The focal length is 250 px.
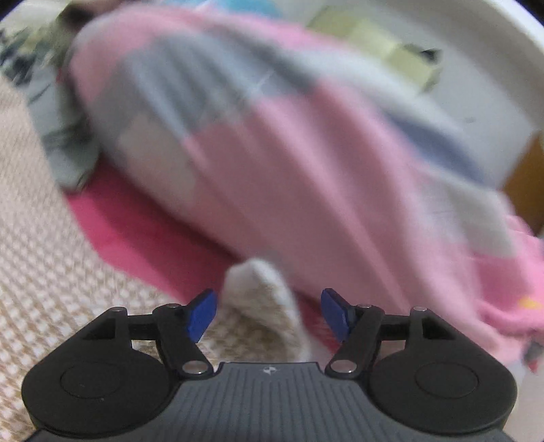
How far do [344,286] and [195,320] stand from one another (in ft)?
0.35

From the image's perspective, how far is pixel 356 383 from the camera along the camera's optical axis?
1.95 inches

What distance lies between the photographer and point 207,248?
272 millimetres

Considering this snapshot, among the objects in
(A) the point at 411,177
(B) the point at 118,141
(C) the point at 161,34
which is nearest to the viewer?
(A) the point at 411,177

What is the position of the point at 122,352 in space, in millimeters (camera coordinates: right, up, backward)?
(-40, -32, -55)

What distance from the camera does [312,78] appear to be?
0.14 m

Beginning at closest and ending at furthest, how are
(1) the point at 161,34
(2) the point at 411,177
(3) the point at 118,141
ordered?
(2) the point at 411,177 < (1) the point at 161,34 < (3) the point at 118,141

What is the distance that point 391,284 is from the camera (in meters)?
0.14

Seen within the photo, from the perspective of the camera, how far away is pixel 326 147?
0.14 meters

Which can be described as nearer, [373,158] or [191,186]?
[373,158]

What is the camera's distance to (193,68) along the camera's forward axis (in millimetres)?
150

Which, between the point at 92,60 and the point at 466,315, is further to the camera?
the point at 92,60

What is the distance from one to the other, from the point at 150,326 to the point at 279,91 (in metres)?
0.14

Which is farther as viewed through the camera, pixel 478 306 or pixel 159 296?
pixel 159 296

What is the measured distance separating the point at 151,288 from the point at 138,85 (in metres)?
0.17

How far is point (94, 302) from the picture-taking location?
0.15 meters

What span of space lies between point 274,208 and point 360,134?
7.0 centimetres

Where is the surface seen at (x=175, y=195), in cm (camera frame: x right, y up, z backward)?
(-8.0, 3.2, -20.3)

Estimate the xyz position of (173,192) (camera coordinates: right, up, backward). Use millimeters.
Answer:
(-83, 34, -202)

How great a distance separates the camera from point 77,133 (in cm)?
25.2

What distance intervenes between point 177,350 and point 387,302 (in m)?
0.14

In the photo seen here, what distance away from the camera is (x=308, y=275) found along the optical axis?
7.08 inches

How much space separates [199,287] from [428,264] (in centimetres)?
19.0
